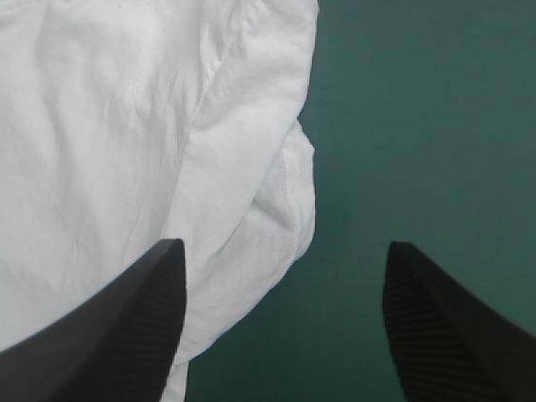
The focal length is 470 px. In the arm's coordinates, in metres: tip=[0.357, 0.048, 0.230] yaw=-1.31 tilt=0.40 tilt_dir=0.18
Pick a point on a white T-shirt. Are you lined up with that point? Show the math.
White T-shirt: pixel (142, 67)
Going straight down, the gripper lands at: (274, 218)
Offset right in the image ~ -0.076 m
Offset up in the image ~ 0.081 m
Image right, in the arm's axes = (cos(yaw), sin(yaw)) = (cos(-1.31), sin(-1.31)) = (0.258, -0.966)
Image up, in the arm's axes = (-sin(yaw), cos(yaw)) = (0.966, 0.258)
Move = offset right * image right + offset up * image up = -0.076 * (0.258, -0.966) + 0.081 * (0.966, 0.258) = (0.059, 0.094) m
New position = tip + move = (0.357, 0.048) + (0.059, 0.094) = (0.416, 0.142) m
Length of the move = sqrt(0.059**2 + 0.094**2) = 0.111 m
Lined up (within 0.02 m)? 0.111 >= 0.02, so no
